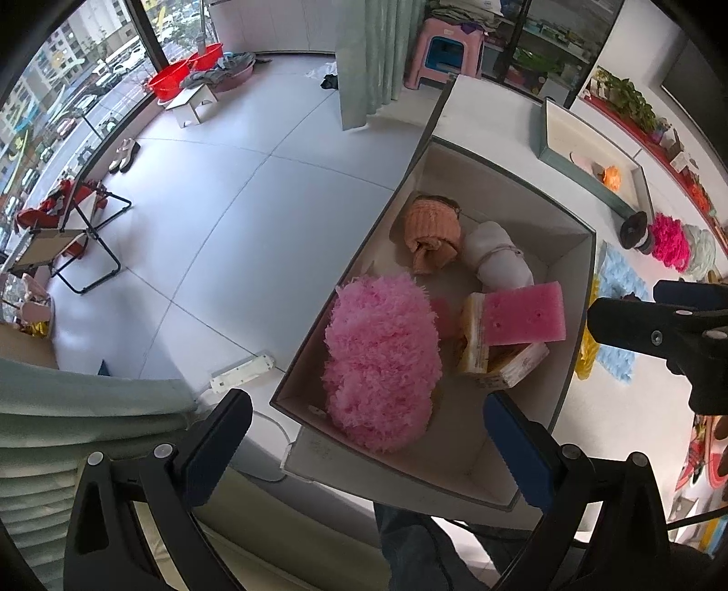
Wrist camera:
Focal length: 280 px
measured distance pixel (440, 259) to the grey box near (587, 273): 0.157 m.
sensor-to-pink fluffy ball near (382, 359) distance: 0.169 m.
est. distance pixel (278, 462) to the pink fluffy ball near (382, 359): 0.798 m.
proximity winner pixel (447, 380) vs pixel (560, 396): Pixel (560, 396).
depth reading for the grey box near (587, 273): 0.212 m.
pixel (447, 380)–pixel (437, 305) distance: 0.077 m.
